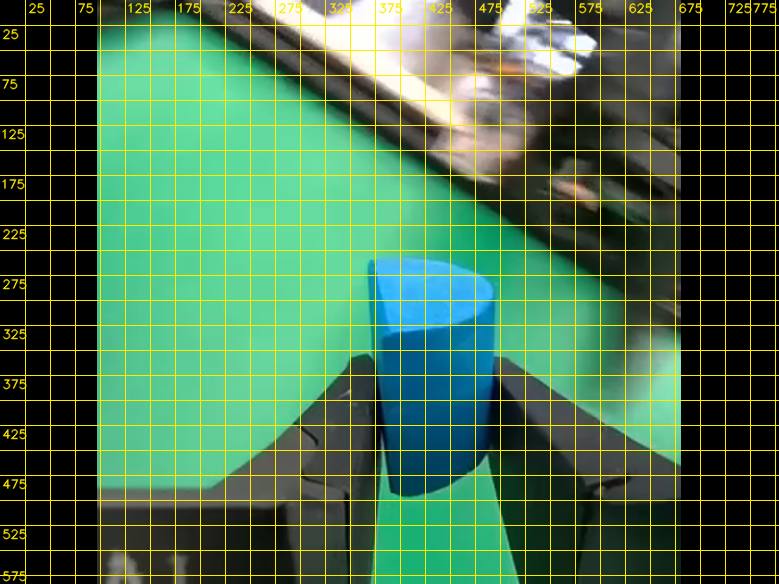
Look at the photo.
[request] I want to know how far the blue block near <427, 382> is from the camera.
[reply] 84 millimetres
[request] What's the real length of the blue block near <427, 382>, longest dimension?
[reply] 43 millimetres
